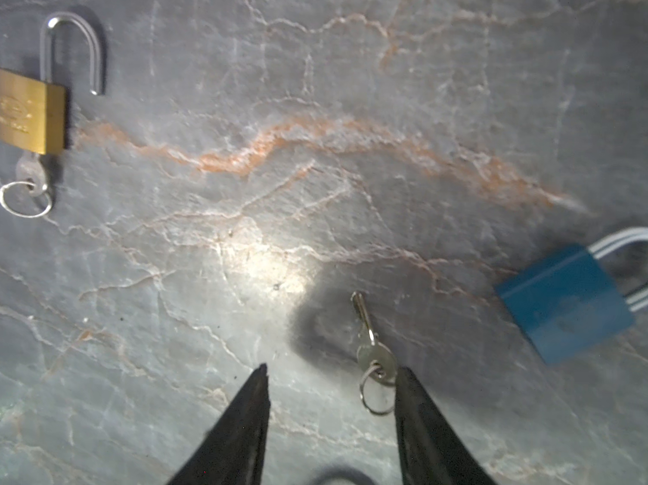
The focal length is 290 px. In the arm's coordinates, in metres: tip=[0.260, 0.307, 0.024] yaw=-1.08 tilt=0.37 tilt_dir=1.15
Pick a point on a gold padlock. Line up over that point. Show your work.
Gold padlock: pixel (29, 99)
Where the gripper would land: (335, 358)
Gap right in the picture ≈ -0.110 m
Gap up in the picture ≈ 0.088 m
Picture right, in the arm's axes = (cos(yaw), sin(yaw)) = (cos(-1.08), sin(-1.08)) = (0.471, -0.882)
Picture up, in the arm's axes = (-sin(yaw), cos(yaw)) = (0.882, 0.471)
Move = gap right × picture right + gap up × picture up = -0.110 × (0.471, -0.882) + 0.088 × (0.882, 0.471) = (0.026, 0.138) m
Target = tip + move = (0.260, 0.307) + (0.026, 0.138) = (0.286, 0.445) m
Length of the move = √(0.026² + 0.138²) = 0.140 m
Lined up to begin with (within 0.02 m)? 0.140 ≥ 0.02, so no
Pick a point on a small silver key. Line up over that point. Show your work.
Small silver key: pixel (373, 353)
Where the gripper would land: (335, 358)
Gap right in the picture ≈ 0.014 m
Gap up in the picture ≈ 0.004 m
Picture right, in the arm's axes = (cos(yaw), sin(yaw)) = (cos(-1.08), sin(-1.08)) = (0.471, -0.882)
Picture up, in the arm's axes = (-sin(yaw), cos(yaw)) = (0.882, 0.471)
Move = gap right × picture right + gap up × picture up = 0.014 × (0.471, -0.882) + 0.004 × (0.882, 0.471) = (0.010, -0.010) m
Target = tip + move = (0.260, 0.307) + (0.010, -0.010) = (0.270, 0.297) m
Length of the move = √(0.010² + (-0.010)²) = 0.014 m
Lined up to begin with (within 0.02 m)? 0.014 < 0.02, so yes
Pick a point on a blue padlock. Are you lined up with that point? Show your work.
Blue padlock: pixel (568, 308)
Where the gripper would land: (335, 358)
Gap right in the picture ≈ 0.065 m
Gap up in the picture ≈ 0.031 m
Picture right, in the arm's axes = (cos(yaw), sin(yaw)) = (cos(-1.08), sin(-1.08)) = (0.471, -0.882)
Picture up, in the arm's axes = (-sin(yaw), cos(yaw)) = (0.882, 0.471)
Move = gap right × picture right + gap up × picture up = 0.065 × (0.471, -0.882) + 0.031 × (0.882, 0.471) = (0.058, -0.043) m
Target = tip + move = (0.260, 0.307) + (0.058, -0.043) = (0.318, 0.264) m
Length of the move = √(0.058² + (-0.043)²) = 0.072 m
Lined up (within 0.02 m)? 0.072 ≥ 0.02, so no
